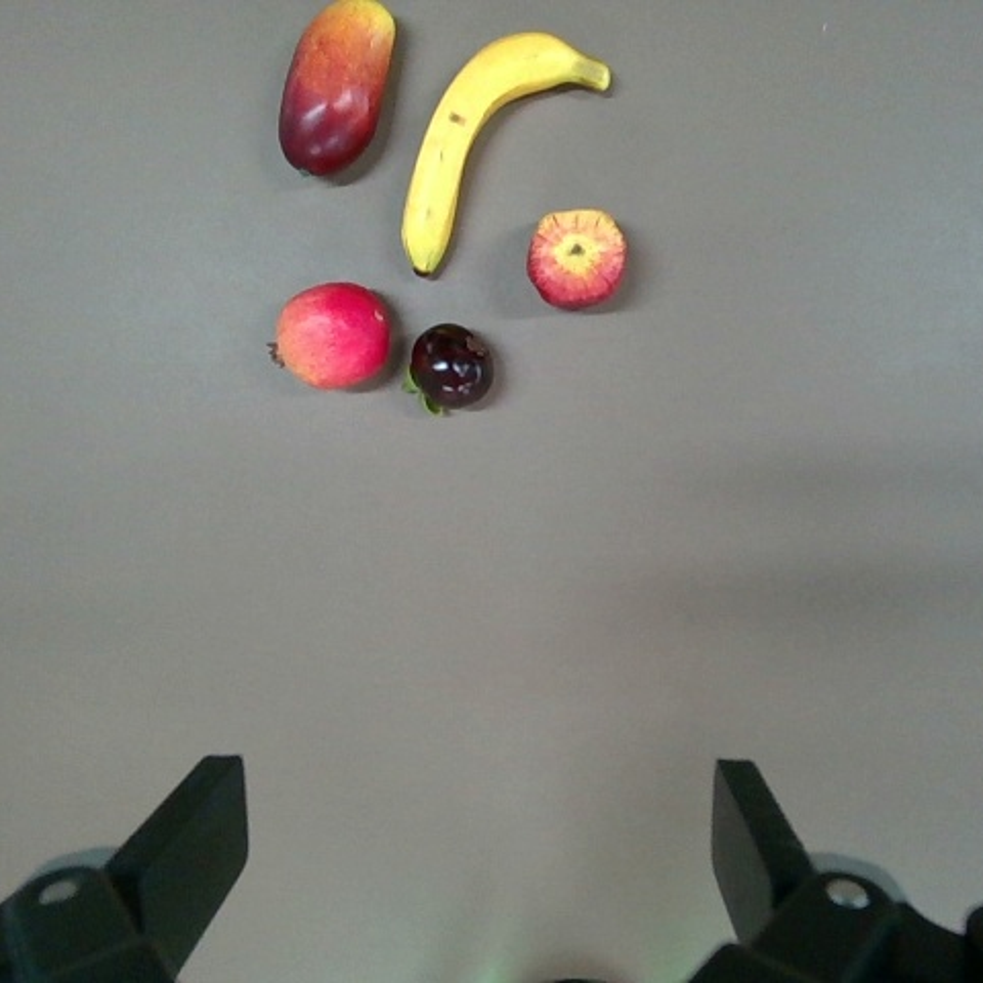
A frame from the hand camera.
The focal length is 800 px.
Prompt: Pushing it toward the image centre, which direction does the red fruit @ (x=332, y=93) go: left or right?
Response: Right

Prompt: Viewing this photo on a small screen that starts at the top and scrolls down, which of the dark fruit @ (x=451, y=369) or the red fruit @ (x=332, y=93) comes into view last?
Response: The dark fruit

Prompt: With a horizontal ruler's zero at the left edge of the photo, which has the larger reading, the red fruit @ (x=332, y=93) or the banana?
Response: The banana

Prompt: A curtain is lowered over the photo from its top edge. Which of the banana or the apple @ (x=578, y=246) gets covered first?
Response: The banana

